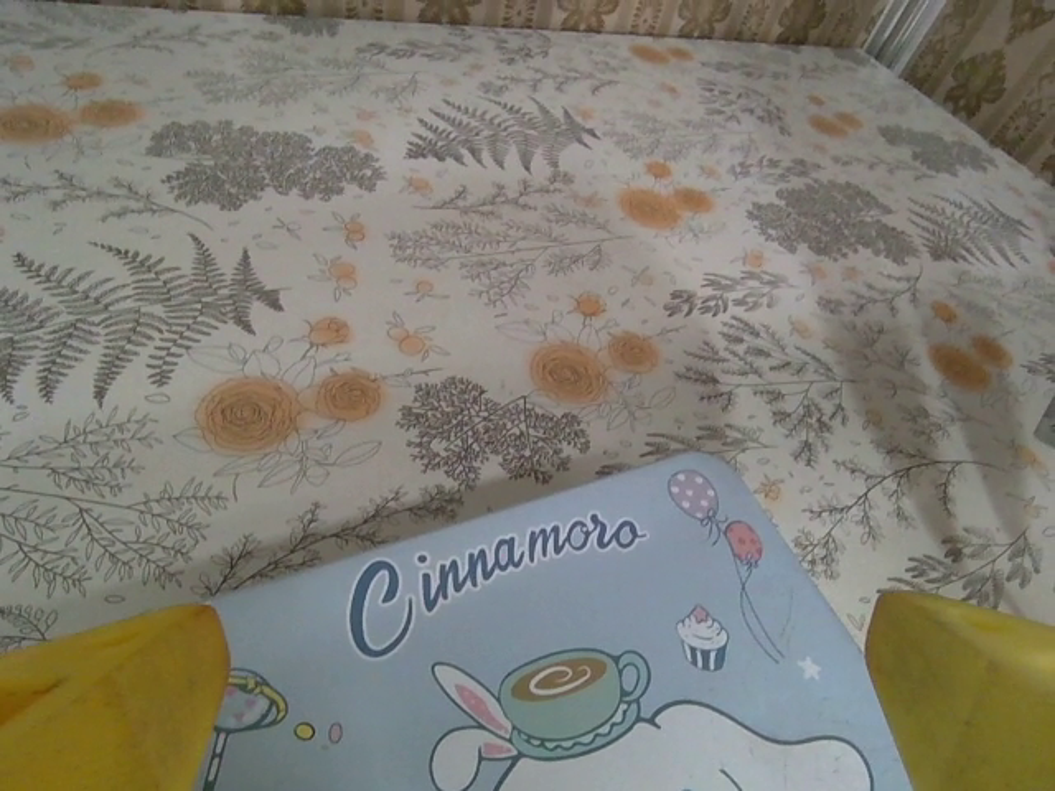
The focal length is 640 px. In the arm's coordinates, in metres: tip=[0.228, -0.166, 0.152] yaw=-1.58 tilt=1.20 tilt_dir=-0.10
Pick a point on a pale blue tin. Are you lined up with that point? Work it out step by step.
Pale blue tin: at (561, 661)
Where the gripper would land if lowered vertically: (478, 744)
Error right in the picture ≈ 0.019 m
Error up in the picture ≈ 0.019 m
Picture right, in the arm's axes = (cos(yaw), sin(yaw)) = (cos(-1.58), sin(-1.58)) = (-0.009, -1.000)
Picture up, in the arm's axes = (-sin(yaw), cos(yaw)) = (1.000, -0.009)
Move = error right × picture right + error up × picture up = 0.019 × (-0.009, -1.000) + 0.019 × (1.000, -0.009) = (0.019, -0.019) m
New position = tip + move = (0.228, -0.166) + (0.019, -0.019) = (0.247, -0.185) m
Distance to move = √(0.019² + (-0.019)²) = 0.027 m
Lined up (within 0.02 m)? 0.027 ≥ 0.02, so no
